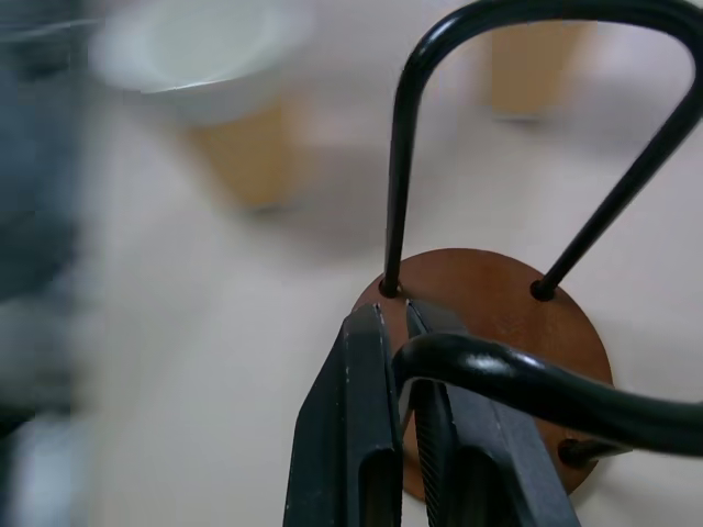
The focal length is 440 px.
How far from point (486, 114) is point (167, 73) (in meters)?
0.173

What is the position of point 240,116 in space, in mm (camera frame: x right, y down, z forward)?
(-43, -60, 176)

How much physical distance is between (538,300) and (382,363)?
0.094m

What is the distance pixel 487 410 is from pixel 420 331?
0.020 metres

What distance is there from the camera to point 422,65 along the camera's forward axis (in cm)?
7.7

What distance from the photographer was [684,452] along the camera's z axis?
59mm

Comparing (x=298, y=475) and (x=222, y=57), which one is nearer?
(x=298, y=475)

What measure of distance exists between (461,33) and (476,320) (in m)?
0.091

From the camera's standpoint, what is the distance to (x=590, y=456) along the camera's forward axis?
14.0 cm

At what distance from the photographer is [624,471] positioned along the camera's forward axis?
0.480 feet

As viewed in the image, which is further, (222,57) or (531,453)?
(222,57)

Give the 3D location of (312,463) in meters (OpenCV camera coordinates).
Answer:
(-0.005, 0.027, 0.060)

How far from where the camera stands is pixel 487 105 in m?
0.254

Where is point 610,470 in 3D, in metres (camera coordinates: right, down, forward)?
(0.089, 0.069, 0.146)

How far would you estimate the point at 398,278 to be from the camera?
14.1cm

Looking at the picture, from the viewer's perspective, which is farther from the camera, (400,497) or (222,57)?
(222,57)

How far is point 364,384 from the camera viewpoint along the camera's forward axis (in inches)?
2.60

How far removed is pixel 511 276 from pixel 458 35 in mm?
94

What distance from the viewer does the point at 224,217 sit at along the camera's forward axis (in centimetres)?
23.5

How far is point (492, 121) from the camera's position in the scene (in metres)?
0.248

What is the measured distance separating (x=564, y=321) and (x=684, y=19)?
0.318 feet
